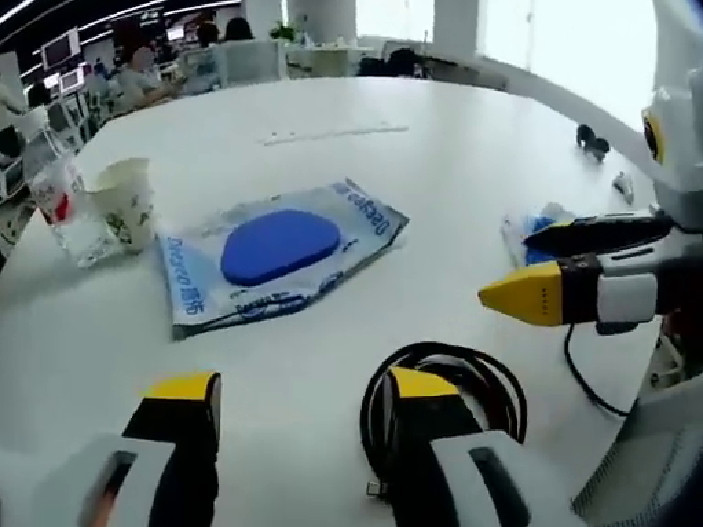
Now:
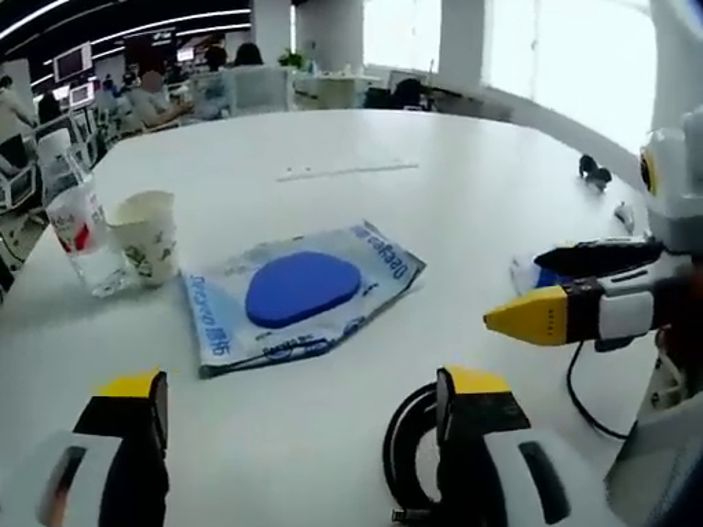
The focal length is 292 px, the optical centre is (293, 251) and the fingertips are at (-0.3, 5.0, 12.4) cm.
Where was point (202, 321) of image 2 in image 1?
[178, 282]
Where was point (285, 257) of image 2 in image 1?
[263, 217]
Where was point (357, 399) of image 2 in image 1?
[333, 359]
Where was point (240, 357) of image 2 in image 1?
[213, 315]
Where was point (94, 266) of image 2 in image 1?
[76, 235]
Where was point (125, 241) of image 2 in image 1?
[105, 208]
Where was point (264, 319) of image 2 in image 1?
[239, 278]
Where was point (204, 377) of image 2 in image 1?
[178, 338]
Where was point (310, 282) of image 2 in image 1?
[287, 240]
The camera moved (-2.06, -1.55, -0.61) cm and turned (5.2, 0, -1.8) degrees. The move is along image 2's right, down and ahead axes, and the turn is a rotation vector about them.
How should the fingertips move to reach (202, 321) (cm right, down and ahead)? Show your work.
In image 1: (178, 282)
Lens distortion: too large to triangulate
Estimated depth ~ 22.9 cm
Right of the camera ~ -7.5 cm
Down from the camera ~ 5.8 cm
Offset = (right, down, depth) - fingertips = (-7.5, 5.8, 22.9) - (-0.3, 5.0, 12.4) = (-7.2, 0.8, 10.5) cm
If I closed now, would that point be between the fingertips? no
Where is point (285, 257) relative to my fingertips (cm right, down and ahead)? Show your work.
In image 1: (263, 217)
Lens distortion: small
With the camera's turn undone = (263, 217) rotated by (-5.2, 0, 1.8) degrees = (264, 243)
Disparity in x = 264 - 285 = -21 px
Pixels from centre = 264 - 293 = -29 px
Depth = (focal length * move right - pixels from centre * move ahead) / disparity = (292 * (-2.06) - (-29) * (-0.61)) / (-21) = (-601.52 - 17.69) / (-21) = -619.21 / (-21) = 29.5 cm
Right of the camera = (x - centre x) * depth / focal length = (285 - 293) * 29.5 / 292 = -0.8 cm
Down from the camera = (y - centre y) * depth / focal length = (257 - 251) * 29.5 / 292 = 0.6 cm
Offset = (right, down, depth) - fingertips = (-0.8, 0.6, 29.5) - (-0.3, 5.0, 12.4) = (-0.5, -4.4, 17.1) cm
If I closed now, would that point be between the fingertips? no
